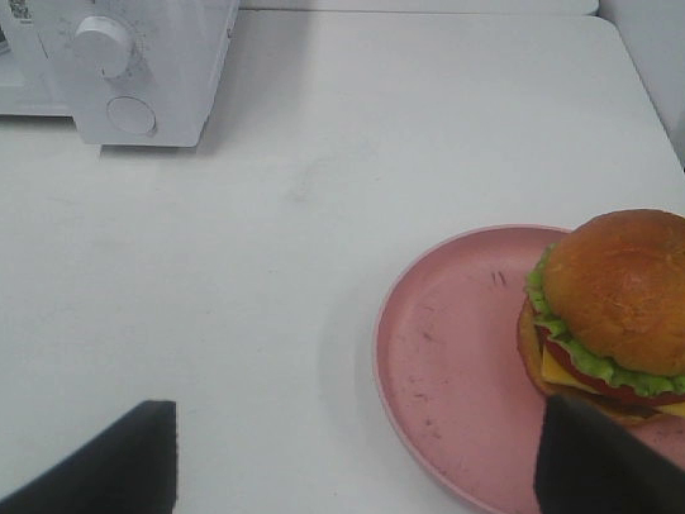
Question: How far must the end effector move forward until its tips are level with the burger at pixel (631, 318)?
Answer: Approx. 16.8 centimeters.

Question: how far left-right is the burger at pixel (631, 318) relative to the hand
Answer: Right by 13.1 centimeters.

